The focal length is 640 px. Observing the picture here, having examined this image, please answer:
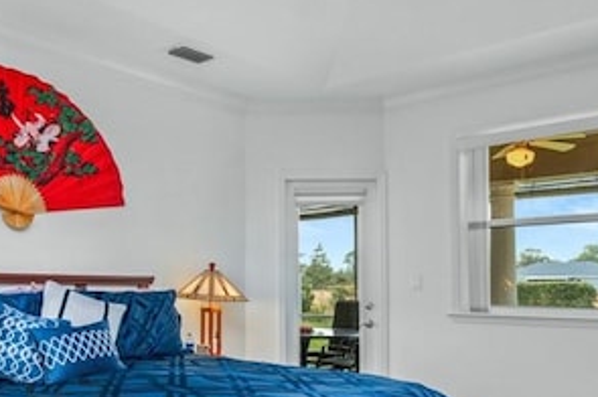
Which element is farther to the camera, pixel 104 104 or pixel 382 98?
pixel 382 98

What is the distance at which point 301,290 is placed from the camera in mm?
5383

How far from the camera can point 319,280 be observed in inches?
215

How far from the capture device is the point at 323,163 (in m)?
5.24

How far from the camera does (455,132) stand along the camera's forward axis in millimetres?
5020

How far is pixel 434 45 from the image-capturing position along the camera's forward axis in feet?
14.5

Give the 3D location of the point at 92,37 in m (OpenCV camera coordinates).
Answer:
(-1.23, -0.94, 3.75)

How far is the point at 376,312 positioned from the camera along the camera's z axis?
5.17 m

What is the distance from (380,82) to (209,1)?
157 centimetres

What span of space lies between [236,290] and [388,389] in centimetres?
228

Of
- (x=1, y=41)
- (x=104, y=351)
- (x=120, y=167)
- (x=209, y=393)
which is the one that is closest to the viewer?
(x=209, y=393)

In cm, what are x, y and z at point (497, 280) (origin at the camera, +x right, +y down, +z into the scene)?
(140, 62, 487)

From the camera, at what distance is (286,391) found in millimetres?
2236

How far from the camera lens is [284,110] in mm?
5242

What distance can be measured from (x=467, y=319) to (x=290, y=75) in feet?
7.09

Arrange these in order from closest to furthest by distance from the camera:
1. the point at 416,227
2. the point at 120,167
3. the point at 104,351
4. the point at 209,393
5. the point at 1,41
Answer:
1. the point at 209,393
2. the point at 104,351
3. the point at 1,41
4. the point at 120,167
5. the point at 416,227

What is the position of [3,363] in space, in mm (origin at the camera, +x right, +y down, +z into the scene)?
(-1215, 675, 2419)

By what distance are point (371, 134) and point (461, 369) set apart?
75.8 inches

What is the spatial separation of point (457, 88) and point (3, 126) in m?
3.20

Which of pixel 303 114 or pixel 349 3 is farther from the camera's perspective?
pixel 303 114

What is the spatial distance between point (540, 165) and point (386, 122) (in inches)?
45.9

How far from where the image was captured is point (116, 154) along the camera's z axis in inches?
161

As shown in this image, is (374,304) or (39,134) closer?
(39,134)
